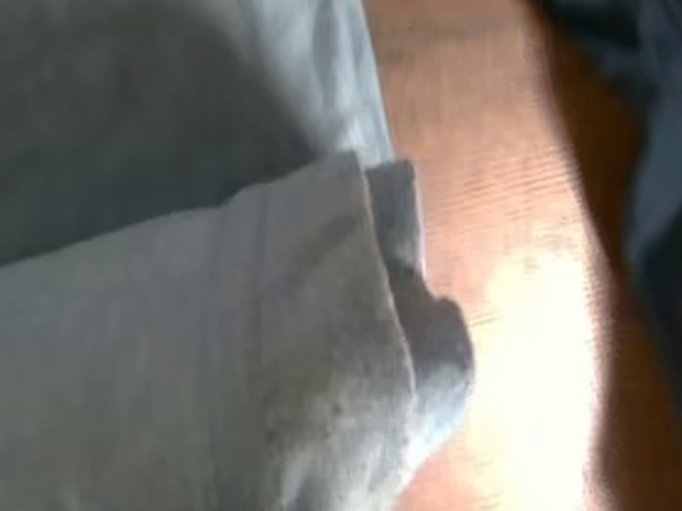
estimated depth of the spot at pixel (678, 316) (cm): 19.6
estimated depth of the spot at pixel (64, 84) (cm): 16.2
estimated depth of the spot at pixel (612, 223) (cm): 19.7
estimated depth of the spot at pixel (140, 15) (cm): 16.0
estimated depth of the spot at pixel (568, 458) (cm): 21.9
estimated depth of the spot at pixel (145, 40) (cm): 16.2
